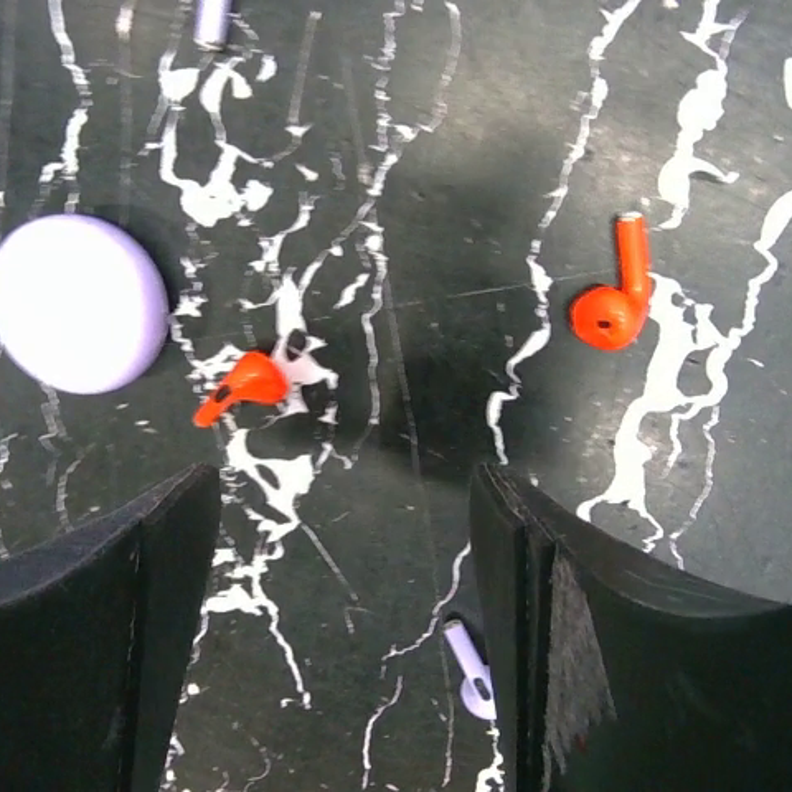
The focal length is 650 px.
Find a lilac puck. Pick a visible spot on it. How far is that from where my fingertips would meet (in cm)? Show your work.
Where the fingertips would meet: pixel (343, 475), depth ~ 14.9 cm
Lilac puck: pixel (76, 302), depth ~ 16.8 cm
Forward = object depth - fingertip depth = 16.8 - 14.9 = 1.9 cm
Right of the fingertips ~ -7.1 cm
Down from the fingertips ~ -4.3 cm
Straight-line distance = sqrt(forward**2 + right**2 + down**2) = sqrt(1.9**2 + (-7.1)**2 + (-4.3)**2) = 8.5 cm
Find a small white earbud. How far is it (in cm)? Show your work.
Location: (469, 674)
Edges: (457, 618), (485, 720)
Size in the image = sqrt((485 - 457)**2 + (720 - 618)**2) = 106 px
Actual size ~ 3.4 cm
Distance from the camera = focal length * actual size / size in the image = 650 * 3.4 / 106 = 20.8 cm
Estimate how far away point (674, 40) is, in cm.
14.3
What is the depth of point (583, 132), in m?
0.15
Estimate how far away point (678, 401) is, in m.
0.17
